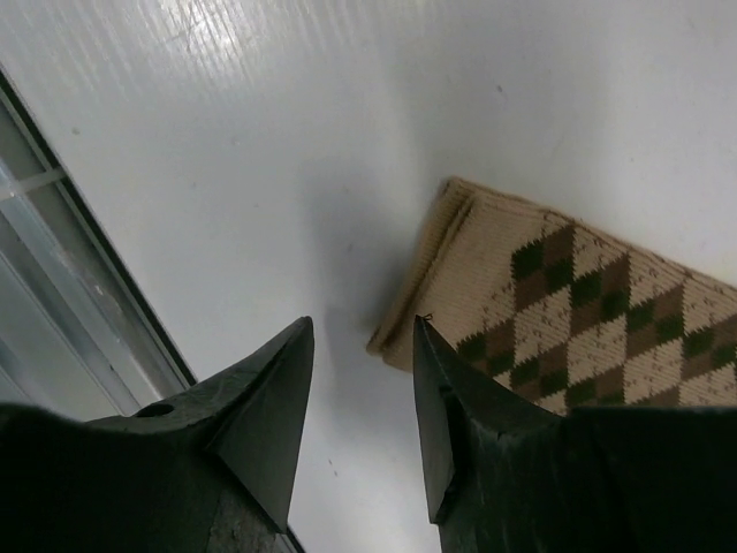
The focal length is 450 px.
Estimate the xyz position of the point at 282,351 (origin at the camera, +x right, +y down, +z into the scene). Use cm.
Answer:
(-2.3, 1.9, 11.1)

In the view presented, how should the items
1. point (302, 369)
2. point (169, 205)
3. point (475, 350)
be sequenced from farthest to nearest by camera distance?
point (475, 350), point (169, 205), point (302, 369)

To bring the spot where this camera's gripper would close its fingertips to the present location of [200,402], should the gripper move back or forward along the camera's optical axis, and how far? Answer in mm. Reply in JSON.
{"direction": "back", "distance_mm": 69}

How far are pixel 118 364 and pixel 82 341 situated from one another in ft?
0.05

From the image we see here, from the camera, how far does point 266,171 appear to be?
0.479 ft

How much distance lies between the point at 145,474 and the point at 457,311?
12.5 cm

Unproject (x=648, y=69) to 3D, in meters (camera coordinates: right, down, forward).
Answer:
(0.085, -0.064, 0.140)

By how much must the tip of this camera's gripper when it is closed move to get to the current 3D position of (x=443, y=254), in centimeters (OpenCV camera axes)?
(2.7, -2.5, 0.2)

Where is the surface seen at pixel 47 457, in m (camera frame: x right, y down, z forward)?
(-0.027, 0.015, 0.037)

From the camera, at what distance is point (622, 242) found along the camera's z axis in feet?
0.51

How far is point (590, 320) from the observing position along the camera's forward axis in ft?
0.55

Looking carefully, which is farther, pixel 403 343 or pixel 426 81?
pixel 403 343

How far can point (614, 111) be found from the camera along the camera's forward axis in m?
0.14

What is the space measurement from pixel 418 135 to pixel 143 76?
8.4 centimetres

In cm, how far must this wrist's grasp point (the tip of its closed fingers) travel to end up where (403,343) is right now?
2.1

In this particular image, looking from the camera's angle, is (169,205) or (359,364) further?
(359,364)

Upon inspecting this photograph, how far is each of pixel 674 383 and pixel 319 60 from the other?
0.18 meters

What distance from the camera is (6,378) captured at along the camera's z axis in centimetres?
16.9

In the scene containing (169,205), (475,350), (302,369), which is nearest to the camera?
(302,369)

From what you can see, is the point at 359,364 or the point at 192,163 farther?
the point at 359,364

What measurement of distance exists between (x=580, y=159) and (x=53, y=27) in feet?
0.54

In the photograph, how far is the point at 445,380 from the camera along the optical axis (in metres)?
0.09

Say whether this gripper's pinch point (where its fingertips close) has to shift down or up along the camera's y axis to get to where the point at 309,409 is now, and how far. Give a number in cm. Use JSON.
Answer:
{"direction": "down", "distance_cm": 3.8}

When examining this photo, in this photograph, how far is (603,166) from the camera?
0.499ft

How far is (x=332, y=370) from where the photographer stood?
181 mm

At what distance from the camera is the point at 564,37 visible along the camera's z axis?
0.14 meters

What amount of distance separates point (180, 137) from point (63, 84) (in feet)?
0.11
